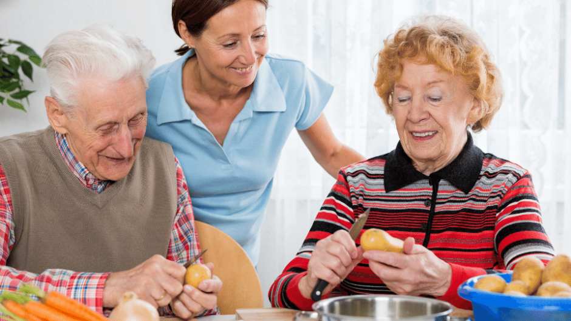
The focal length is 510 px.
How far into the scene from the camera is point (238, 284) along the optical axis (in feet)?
4.94

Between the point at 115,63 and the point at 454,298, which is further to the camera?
the point at 115,63

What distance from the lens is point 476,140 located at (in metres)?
2.70

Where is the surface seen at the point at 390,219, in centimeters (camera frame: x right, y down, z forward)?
(29, 16, 139)

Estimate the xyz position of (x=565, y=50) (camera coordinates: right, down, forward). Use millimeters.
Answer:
(1415, -555, 2594)

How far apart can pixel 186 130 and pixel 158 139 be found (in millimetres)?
101

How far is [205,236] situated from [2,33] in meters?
1.86

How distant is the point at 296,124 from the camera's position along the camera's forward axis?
79.0 inches

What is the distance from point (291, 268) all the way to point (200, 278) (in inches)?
10.5

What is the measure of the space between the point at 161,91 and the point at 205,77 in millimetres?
158

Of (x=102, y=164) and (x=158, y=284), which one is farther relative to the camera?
(x=102, y=164)

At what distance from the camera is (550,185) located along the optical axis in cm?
267

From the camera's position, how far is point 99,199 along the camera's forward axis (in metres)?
1.42

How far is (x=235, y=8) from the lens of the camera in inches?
62.3

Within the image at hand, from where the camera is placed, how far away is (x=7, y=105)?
104 inches

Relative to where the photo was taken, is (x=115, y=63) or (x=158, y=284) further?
(x=115, y=63)

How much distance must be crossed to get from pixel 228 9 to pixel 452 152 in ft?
2.60

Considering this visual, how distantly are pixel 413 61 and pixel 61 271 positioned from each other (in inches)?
39.6

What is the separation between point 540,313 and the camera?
0.72 meters

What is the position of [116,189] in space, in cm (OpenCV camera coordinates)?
(-48, 8, 144)

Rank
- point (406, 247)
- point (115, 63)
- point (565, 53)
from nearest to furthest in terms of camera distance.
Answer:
point (406, 247) → point (115, 63) → point (565, 53)

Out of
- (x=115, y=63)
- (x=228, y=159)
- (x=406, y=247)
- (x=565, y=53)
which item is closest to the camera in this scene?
(x=406, y=247)

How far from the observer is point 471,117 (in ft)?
4.61
